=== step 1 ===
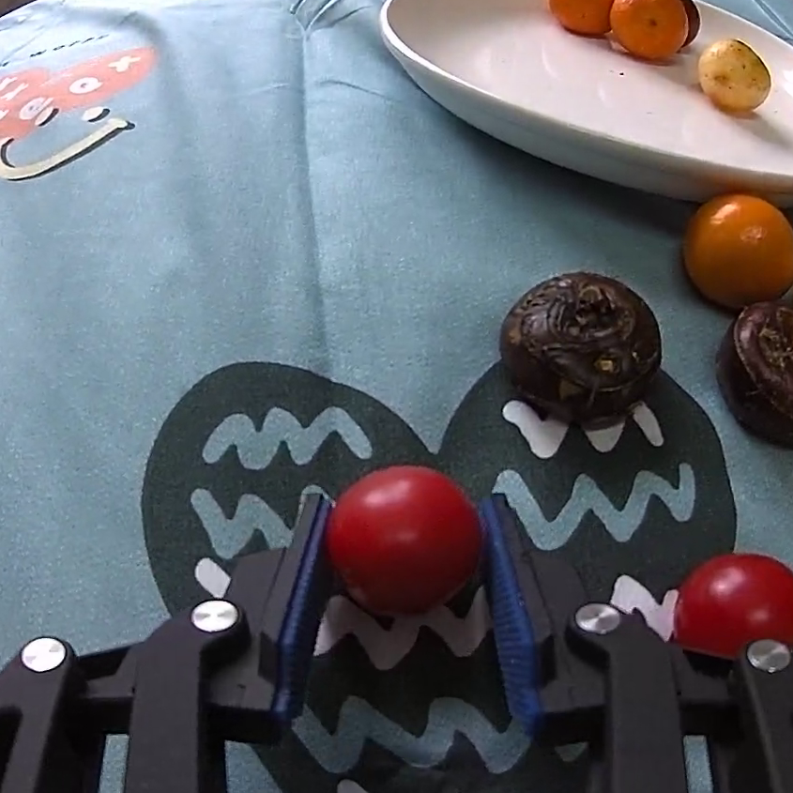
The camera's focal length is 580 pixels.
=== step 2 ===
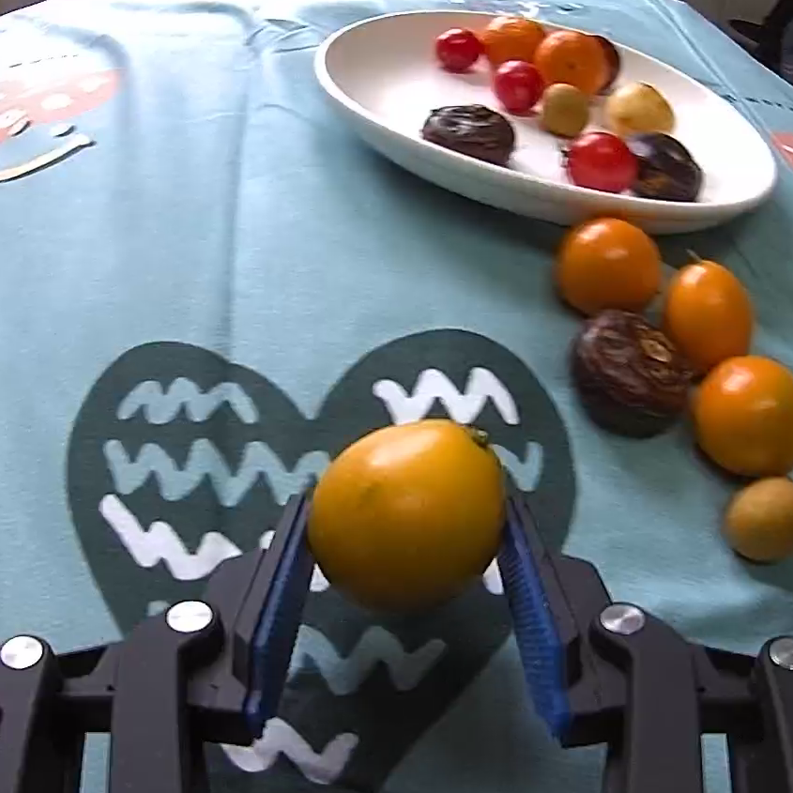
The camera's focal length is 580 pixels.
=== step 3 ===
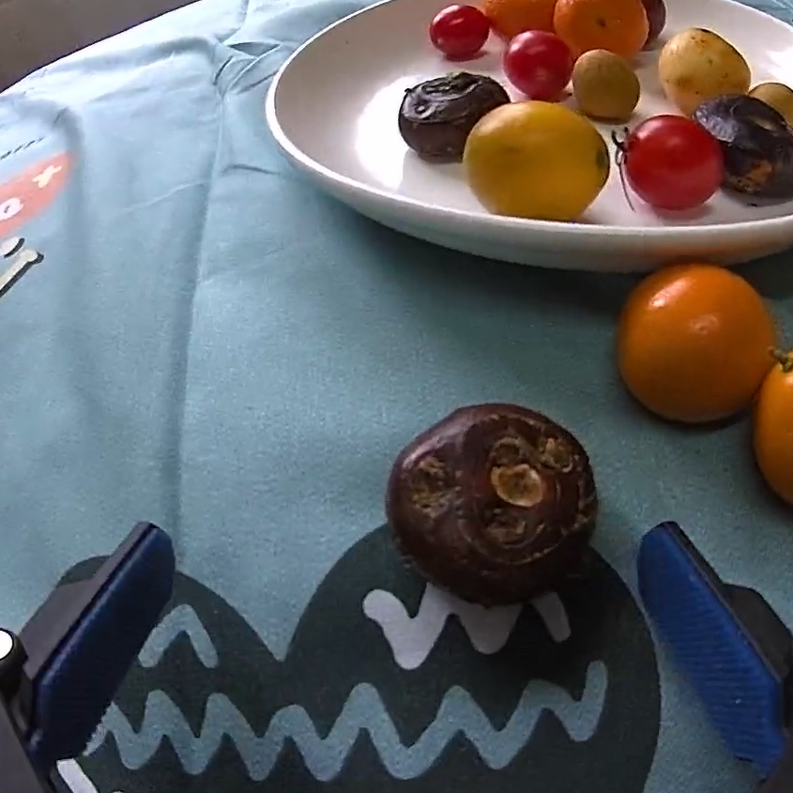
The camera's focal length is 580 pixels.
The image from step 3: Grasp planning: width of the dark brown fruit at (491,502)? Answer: About 42 mm across.
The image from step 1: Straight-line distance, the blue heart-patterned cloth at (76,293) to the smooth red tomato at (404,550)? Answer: Best guess: 135 mm.
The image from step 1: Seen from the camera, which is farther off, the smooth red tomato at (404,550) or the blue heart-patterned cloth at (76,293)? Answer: That would be the blue heart-patterned cloth.
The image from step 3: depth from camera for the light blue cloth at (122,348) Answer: Roughly 173 mm.
